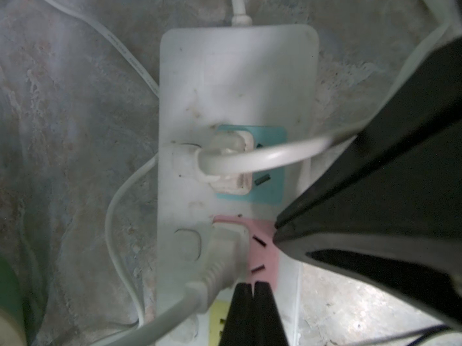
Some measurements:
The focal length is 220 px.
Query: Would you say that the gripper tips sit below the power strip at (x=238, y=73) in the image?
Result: Yes.
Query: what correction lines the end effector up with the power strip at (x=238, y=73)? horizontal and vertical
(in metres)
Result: Left by 0.007 meters; up by 0.079 meters.
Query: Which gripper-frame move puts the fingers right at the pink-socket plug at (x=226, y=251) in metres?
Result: Left by 0.012 meters; up by 0.014 meters; forward by 0.008 meters.
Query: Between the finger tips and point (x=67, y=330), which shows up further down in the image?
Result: Point (x=67, y=330).
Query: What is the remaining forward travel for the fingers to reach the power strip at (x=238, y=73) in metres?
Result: Approx. 0.052 meters.
